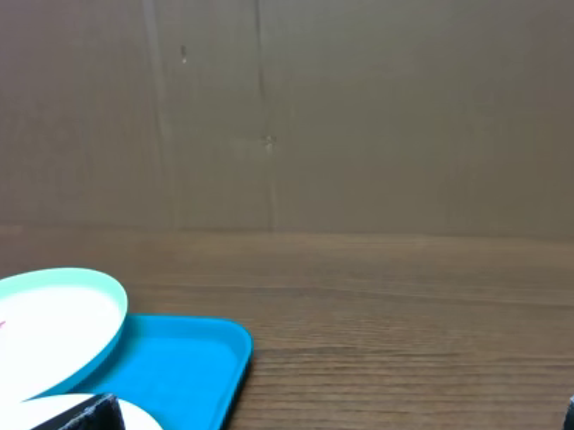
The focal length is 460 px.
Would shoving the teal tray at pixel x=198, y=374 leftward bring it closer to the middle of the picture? no
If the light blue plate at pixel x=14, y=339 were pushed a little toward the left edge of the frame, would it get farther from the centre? yes
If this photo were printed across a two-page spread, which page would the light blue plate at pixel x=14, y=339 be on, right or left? left
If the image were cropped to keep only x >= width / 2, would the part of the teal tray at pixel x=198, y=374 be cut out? yes
